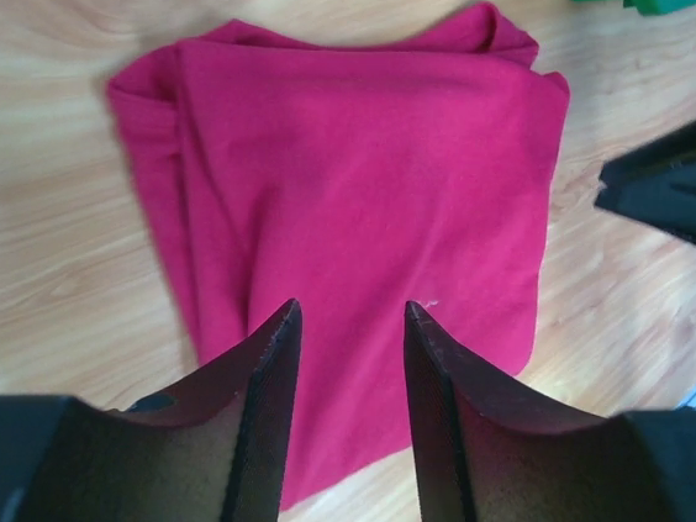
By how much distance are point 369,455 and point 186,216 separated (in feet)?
0.524

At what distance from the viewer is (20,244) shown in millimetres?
176

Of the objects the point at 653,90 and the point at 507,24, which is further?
the point at 653,90

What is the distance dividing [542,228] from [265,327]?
222 mm

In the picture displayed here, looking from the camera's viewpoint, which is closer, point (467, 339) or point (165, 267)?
point (165, 267)

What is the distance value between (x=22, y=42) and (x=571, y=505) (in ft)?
0.653

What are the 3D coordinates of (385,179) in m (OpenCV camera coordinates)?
(0.017, -0.037, 0.221)

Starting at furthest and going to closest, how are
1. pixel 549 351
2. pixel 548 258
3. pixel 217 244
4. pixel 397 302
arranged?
1. pixel 549 351
2. pixel 548 258
3. pixel 397 302
4. pixel 217 244

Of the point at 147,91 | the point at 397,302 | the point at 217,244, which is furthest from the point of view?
the point at 397,302

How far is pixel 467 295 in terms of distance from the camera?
27.2cm

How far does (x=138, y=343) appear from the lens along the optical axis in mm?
210

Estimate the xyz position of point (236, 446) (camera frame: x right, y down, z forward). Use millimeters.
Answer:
(-16, 27, 70)

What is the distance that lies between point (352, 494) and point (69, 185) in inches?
9.72

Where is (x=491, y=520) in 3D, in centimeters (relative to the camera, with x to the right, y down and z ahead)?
(1.8, 3.3, 6.2)

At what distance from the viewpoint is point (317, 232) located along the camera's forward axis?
0.680 feet

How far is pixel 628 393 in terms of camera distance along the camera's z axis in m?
0.514

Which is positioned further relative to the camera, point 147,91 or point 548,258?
point 548,258

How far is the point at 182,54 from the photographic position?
16.5 centimetres

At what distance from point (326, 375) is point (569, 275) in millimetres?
249

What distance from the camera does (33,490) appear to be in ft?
0.104

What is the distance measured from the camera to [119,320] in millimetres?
202

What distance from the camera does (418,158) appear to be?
9.09 inches
